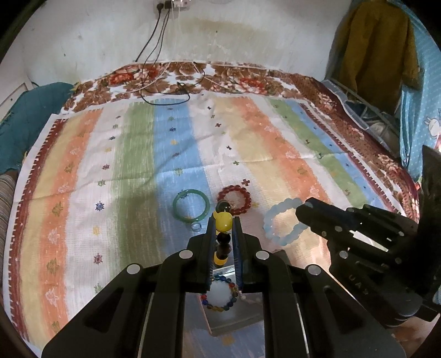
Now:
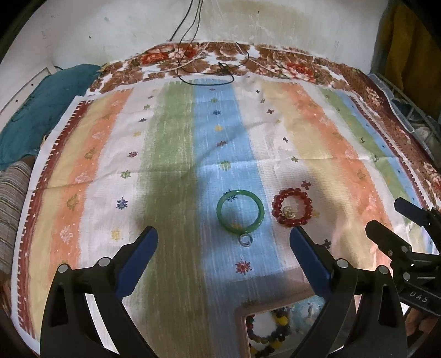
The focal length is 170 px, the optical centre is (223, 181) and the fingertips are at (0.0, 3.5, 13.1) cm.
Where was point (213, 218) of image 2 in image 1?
[170, 212]
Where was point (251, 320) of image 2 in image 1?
[205, 292]
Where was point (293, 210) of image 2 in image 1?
[235, 202]
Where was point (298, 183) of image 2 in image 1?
[239, 181]
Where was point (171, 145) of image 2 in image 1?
[136, 158]
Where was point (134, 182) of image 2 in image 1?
[108, 189]
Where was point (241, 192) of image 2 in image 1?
[191, 191]
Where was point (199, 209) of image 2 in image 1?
[159, 206]
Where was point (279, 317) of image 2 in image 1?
[230, 285]
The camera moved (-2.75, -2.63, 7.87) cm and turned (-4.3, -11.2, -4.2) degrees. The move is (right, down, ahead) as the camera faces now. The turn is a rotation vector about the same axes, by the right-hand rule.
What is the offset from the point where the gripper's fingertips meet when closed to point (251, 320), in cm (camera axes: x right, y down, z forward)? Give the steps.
Same point in image 1: (205, 292)
Lens distortion: too large to triangulate
Estimated depth ≈ 16.5 cm
Right of the camera ≈ 3.7 cm
Down from the camera ≈ 18.4 cm
From the fingertips = (right, down, depth) - fingertips = (3.7, 18.4, 16.5) - (0.0, 3.5, 13.1) = (3.7, 14.9, 3.4) cm
Would the fingertips close on that exact spot? no
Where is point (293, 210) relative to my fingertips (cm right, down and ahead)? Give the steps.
Same point in image 1: (235, 202)
Lens distortion: too large to triangulate
Estimated depth ≈ 26.2 cm
Right of the camera ≈ 11.7 cm
Down from the camera ≈ 4.7 cm
From the fingertips = (right, down, depth) - fingertips = (11.7, 4.7, 26.2) - (0.0, 3.5, 13.1) = (11.7, 1.2, 13.1) cm
Would the fingertips close on that exact spot? no
